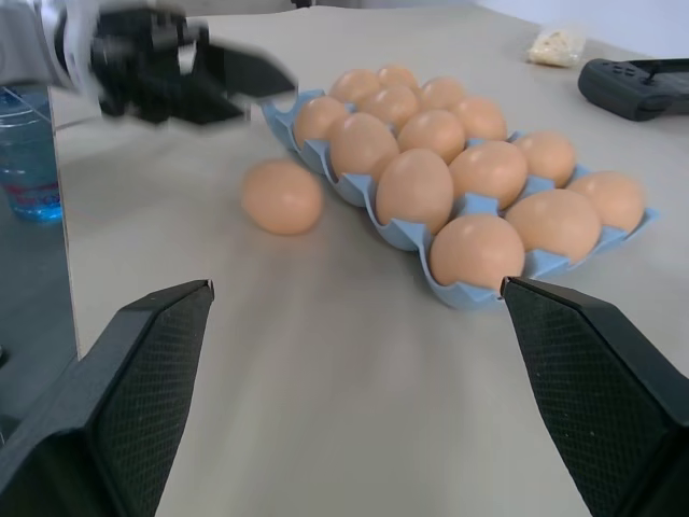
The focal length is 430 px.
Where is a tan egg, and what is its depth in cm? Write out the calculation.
Location: (477, 250)
Edges: (432, 246), (524, 255)
Apparent span = √((524 - 432)² + (255 - 246)²) = 92 px
Real span ≈ 4.1 cm
Depth = focal length · real span / apparent span = 430 · 4.1 / 92 = 19.2 cm
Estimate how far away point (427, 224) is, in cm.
21.5
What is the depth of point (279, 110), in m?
0.32
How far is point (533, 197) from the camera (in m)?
0.21
